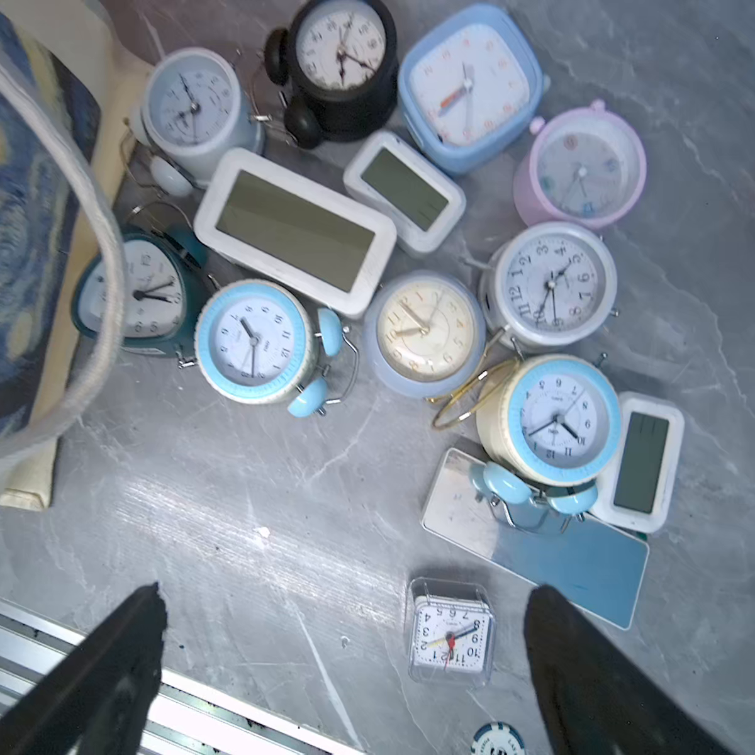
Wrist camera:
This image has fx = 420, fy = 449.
In top-left-origin pixel coordinates, would checking whether the y of the pale blue alarm clock at pixel (253, 339) exceeds the y of the black clock at pixel (333, 56) return true? -> yes
Zoomed in at the bottom of this image and scrolling up, which of the black clock at pixel (333, 56) or the pale blue alarm clock at pixel (253, 339) comes into view first? -> the pale blue alarm clock
